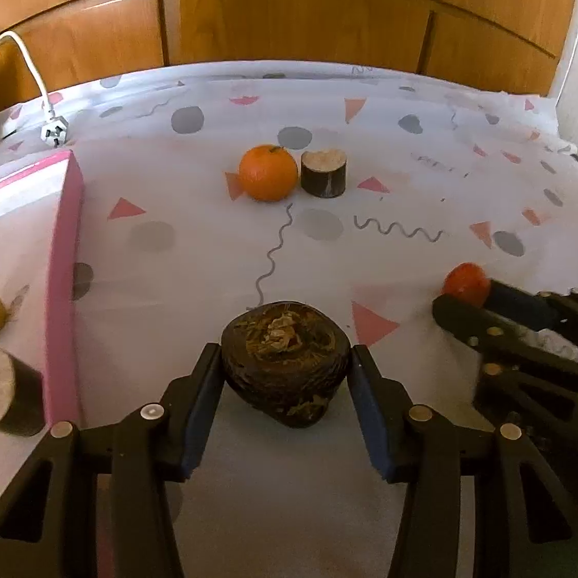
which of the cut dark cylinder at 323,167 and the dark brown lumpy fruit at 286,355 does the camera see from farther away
cut dark cylinder
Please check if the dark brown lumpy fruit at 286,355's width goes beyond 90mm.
no
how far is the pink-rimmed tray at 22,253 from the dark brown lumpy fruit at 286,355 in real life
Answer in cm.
18.8
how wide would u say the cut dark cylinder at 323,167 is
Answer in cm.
3.1
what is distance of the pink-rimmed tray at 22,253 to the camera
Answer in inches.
6.2
